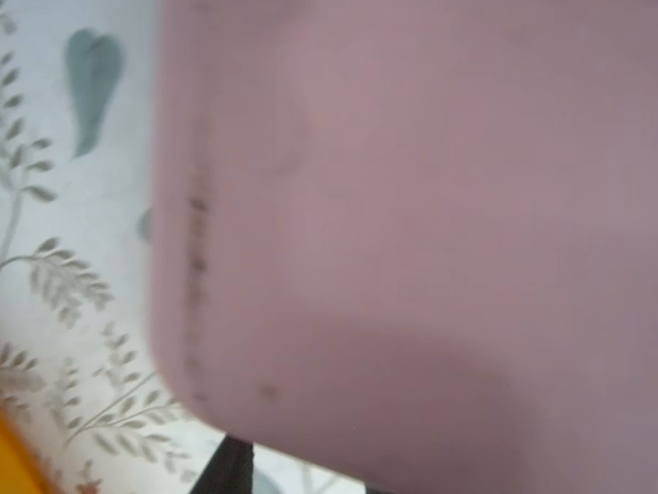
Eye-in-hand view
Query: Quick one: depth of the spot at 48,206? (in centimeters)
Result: roughly 10.8cm
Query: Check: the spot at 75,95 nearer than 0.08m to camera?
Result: no
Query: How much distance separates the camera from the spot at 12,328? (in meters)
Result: roughly 0.122m
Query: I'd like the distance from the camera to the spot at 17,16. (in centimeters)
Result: roughly 9.5cm
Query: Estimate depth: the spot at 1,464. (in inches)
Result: roughly 4.8in
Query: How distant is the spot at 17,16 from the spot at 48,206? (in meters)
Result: roughly 0.049m
